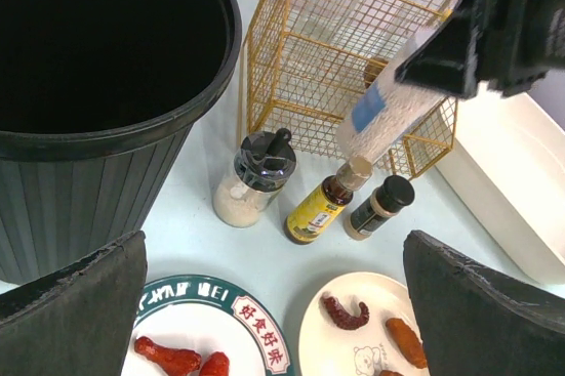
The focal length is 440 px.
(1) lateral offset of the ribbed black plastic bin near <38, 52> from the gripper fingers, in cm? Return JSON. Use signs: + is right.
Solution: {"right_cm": -21}
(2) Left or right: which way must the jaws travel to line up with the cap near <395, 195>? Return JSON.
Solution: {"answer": "right"}
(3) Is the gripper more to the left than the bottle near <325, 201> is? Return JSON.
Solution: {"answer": true}
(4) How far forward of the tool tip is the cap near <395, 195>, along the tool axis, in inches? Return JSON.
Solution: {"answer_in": 9}
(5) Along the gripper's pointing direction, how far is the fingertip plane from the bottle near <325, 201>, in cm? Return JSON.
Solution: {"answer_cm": 21}
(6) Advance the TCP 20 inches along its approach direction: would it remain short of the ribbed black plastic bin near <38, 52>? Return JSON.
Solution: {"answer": false}
